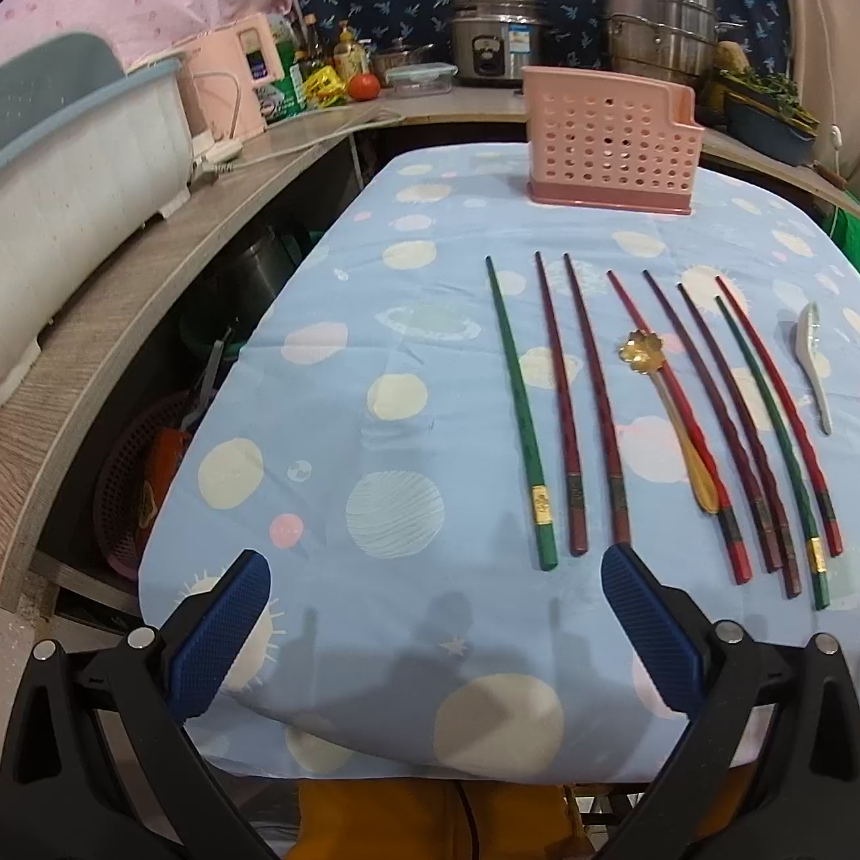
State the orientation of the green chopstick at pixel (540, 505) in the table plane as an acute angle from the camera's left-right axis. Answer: 86 deg
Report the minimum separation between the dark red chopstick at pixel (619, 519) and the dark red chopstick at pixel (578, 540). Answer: 0.013 meters
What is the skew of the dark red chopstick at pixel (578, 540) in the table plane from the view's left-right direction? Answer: 86 deg
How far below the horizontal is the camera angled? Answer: 55 deg
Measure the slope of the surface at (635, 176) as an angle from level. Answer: 88 deg
